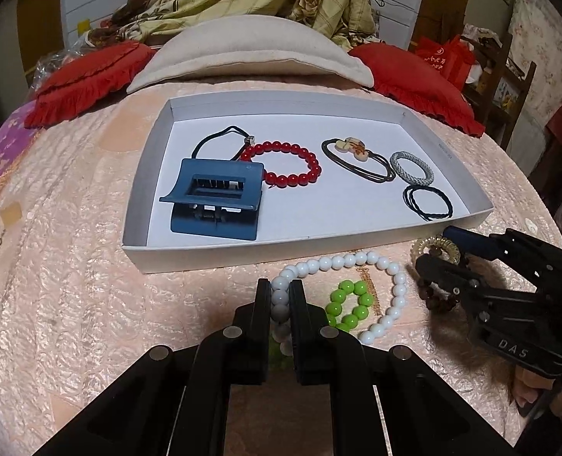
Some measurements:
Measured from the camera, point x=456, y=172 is 0.23 meters away.
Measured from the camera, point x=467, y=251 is 0.15 meters away.
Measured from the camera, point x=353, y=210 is 0.19 meters away.
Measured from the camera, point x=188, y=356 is 0.07 meters away.
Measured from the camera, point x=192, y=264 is 0.14 meters away.
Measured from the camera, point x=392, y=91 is 0.39 meters away.
